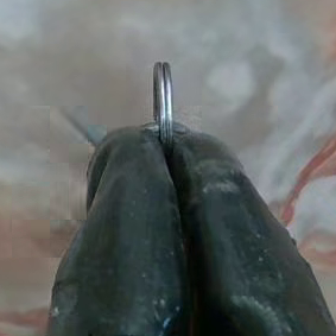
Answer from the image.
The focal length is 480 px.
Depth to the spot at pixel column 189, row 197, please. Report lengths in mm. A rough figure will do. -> 71 millimeters
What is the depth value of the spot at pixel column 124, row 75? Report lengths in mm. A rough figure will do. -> 218 millimeters
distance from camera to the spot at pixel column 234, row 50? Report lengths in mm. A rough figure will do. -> 228 millimeters
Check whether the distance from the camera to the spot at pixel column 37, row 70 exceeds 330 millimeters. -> Nope
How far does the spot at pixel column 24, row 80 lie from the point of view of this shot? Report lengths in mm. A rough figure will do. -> 204 millimeters
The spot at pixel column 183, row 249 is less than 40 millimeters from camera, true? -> Nope
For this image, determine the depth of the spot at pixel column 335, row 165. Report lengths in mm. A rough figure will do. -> 295 millimeters
